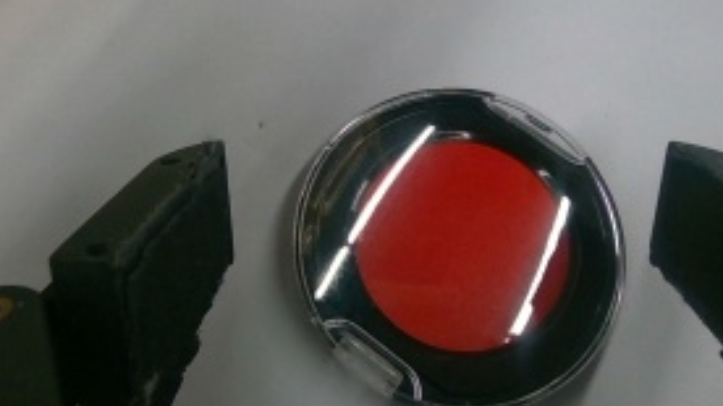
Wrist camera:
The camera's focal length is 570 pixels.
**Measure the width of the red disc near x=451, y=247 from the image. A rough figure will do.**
Roughly 0.04m

